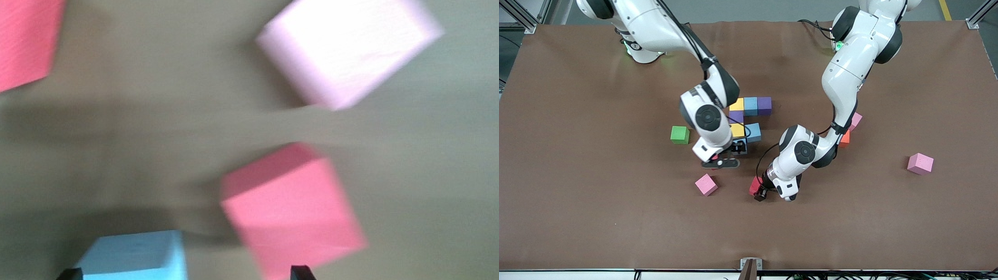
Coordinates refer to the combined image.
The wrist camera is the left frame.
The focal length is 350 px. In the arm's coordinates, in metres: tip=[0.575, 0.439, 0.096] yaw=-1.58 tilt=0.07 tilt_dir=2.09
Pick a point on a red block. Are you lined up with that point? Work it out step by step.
Red block: pixel (290, 213)
Going straight down, the gripper lands at: (203, 205)
Error right in the picture ≈ 0.055 m
Error up in the picture ≈ 0.014 m (measured parallel to the ground, though from here the point appears below the landing spot)
Picture right, in the arm's axes = (cos(yaw), sin(yaw)) = (cos(-1.58), sin(-1.58)) = (-0.009, -1.000)
Picture up, in the arm's axes = (-sin(yaw), cos(yaw)) = (1.000, -0.009)
Move = error right * picture right + error up * picture up = 0.055 * (-0.009, -1.000) + 0.014 * (1.000, -0.009) = (0.014, -0.055) m
Target = tip + move = (0.575, 0.439) + (0.014, -0.055) = (0.589, 0.384) m
Length of the move = sqrt(0.014^2 + (-0.055)^2) = 0.057 m
Lined up (within 0.02 m)? 0.057 >= 0.02, so no
